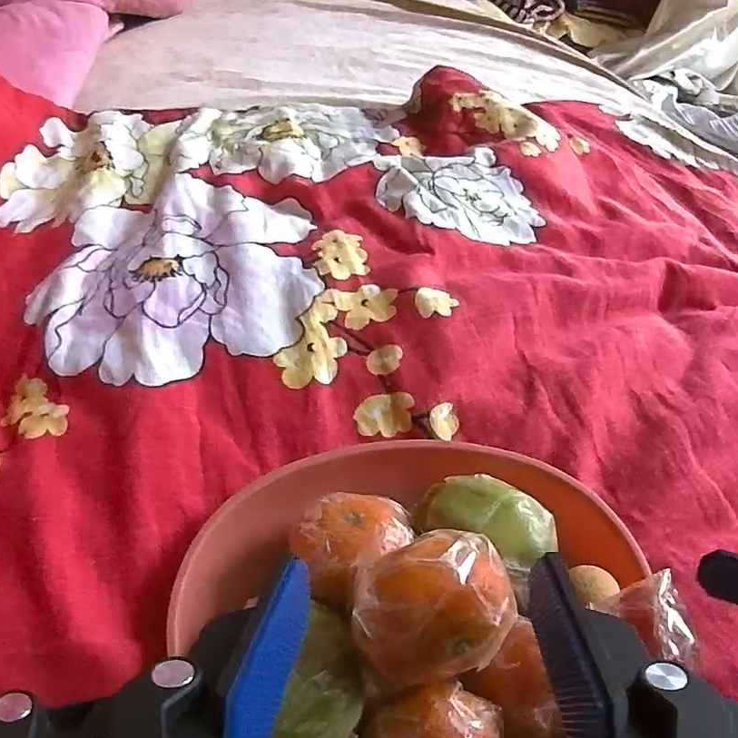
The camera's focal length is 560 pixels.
Question: To give the small tan round fruit @ 595,585 more sideways clearance from the orange @ 434,606, which way should the small tan round fruit @ 595,585 be slid in the image, right or left?
Answer: right

Question: A person stands opposite the camera, facing it. Is 'reach left from the small tan round fruit @ 595,585' the right advice for getting the orange @ 434,606?
Answer: no

